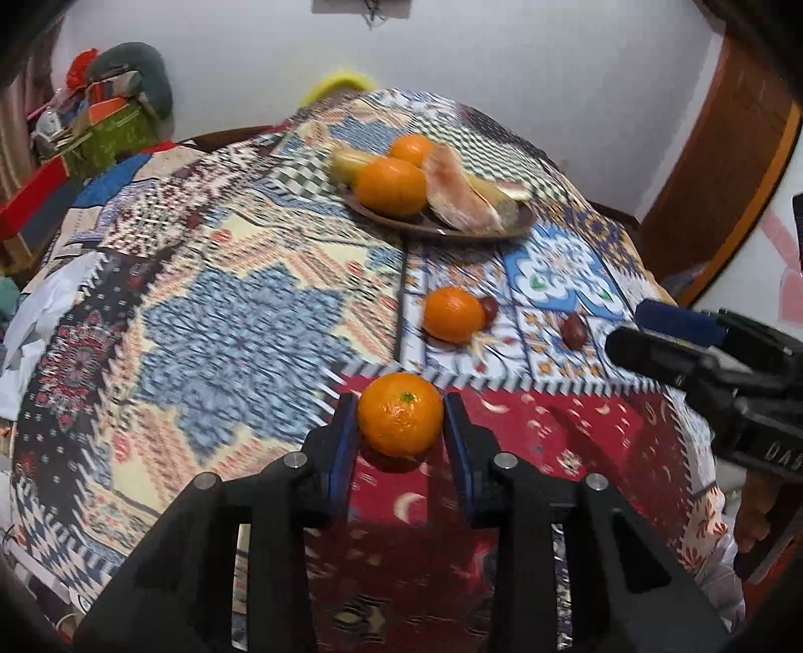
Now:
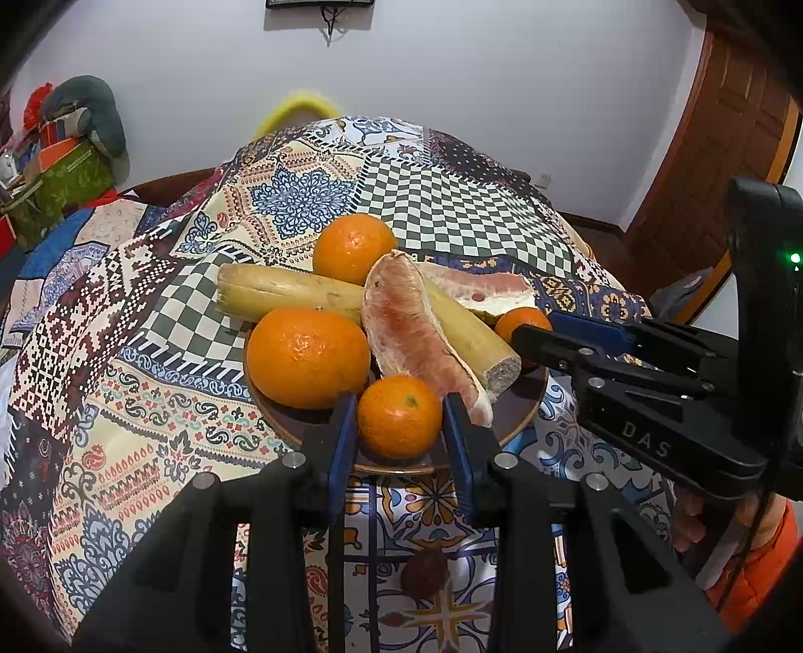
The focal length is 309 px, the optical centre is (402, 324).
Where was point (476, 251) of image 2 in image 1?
[492, 178]
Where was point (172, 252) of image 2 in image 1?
[272, 154]
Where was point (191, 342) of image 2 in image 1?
[301, 192]
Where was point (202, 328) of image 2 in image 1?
[308, 186]
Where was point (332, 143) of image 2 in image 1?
[386, 105]
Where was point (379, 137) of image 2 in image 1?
[421, 104]
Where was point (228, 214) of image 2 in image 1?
[312, 138]
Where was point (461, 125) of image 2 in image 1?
[489, 109]
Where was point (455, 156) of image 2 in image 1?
[480, 123]
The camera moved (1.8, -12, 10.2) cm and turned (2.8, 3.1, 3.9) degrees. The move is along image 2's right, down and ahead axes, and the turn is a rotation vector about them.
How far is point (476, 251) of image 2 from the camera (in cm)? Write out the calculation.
Same point in image 1: (492, 178)
Lens distortion: too large to triangulate
Depth by eye ≈ 30.1 cm
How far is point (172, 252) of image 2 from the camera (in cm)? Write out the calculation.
Same point in image 1: (272, 154)
Lens distortion: too large to triangulate
Depth by eye ≈ 22.4 cm
